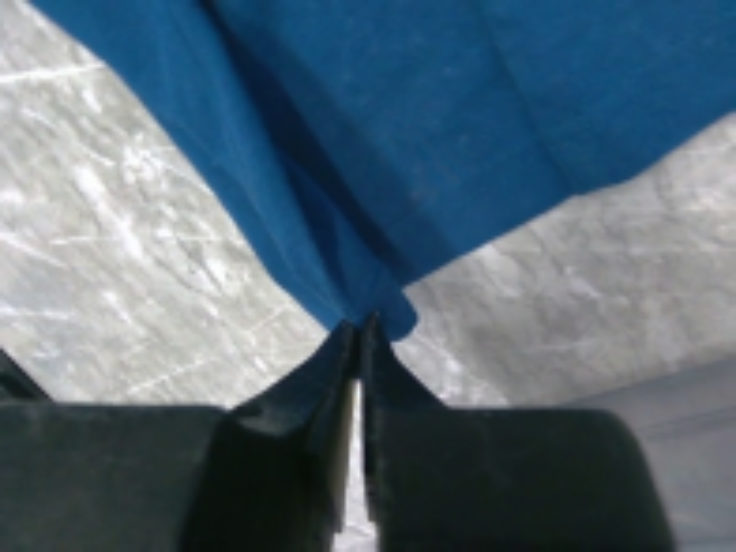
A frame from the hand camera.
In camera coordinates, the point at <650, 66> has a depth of 126mm.
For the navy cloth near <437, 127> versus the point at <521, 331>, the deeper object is the point at <521, 331>.
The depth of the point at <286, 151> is 167mm.
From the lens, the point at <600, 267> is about 162mm away.
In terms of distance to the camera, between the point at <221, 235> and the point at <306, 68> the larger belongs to the point at <221, 235>.
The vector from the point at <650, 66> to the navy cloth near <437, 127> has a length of 63mm.
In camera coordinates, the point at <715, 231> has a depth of 146mm.
